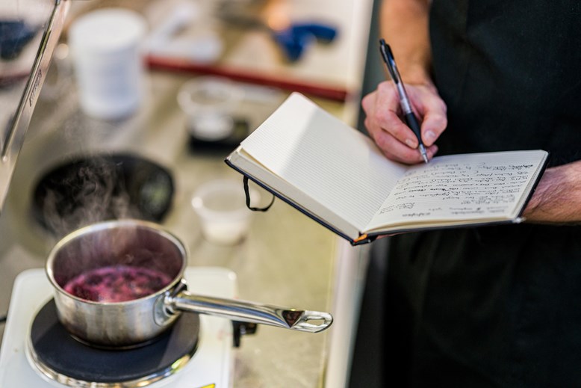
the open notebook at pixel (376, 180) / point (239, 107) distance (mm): 505
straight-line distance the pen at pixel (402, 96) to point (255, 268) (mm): 269
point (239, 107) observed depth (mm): 1343
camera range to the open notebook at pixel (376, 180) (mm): 874
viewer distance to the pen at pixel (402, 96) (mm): 925
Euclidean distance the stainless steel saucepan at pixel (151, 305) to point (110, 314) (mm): 36
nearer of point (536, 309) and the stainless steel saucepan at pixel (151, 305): stainless steel saucepan at pixel (151, 305)
